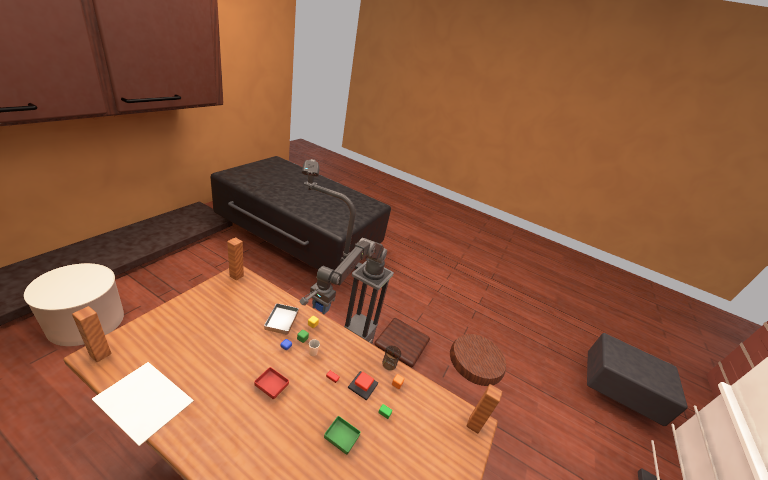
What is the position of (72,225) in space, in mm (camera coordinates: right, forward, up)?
(-2638, 2863, 123)

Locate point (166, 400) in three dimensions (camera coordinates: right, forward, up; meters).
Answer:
(-0.819, 1.273, -0.605)

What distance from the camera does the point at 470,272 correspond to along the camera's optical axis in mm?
3825

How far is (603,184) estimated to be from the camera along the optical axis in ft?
15.161

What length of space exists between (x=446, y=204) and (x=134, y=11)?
13.475 ft

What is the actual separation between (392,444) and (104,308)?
213.0cm

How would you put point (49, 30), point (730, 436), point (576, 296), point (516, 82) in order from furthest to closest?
point (516, 82), point (576, 296), point (49, 30), point (730, 436)

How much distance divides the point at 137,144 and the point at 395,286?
8.856 feet

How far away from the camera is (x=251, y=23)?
3.501 m

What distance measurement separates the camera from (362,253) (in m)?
1.508

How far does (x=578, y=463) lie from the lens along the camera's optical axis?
2233mm

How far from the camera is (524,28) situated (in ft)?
14.324

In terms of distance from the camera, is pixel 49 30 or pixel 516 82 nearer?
pixel 49 30

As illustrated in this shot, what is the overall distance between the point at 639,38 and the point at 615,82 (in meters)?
0.474

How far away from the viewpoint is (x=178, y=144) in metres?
3.367

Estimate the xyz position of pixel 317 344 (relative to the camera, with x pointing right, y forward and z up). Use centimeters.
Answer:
(-30.9, 157.1, -48.6)

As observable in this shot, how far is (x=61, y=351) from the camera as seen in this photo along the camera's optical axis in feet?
7.152

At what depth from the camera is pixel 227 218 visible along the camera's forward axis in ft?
10.885

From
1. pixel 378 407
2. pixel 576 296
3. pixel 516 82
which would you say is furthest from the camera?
pixel 516 82

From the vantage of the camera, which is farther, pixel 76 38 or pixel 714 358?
pixel 714 358

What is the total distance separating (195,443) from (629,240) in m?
5.469

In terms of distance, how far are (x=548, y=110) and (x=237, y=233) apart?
427.0cm
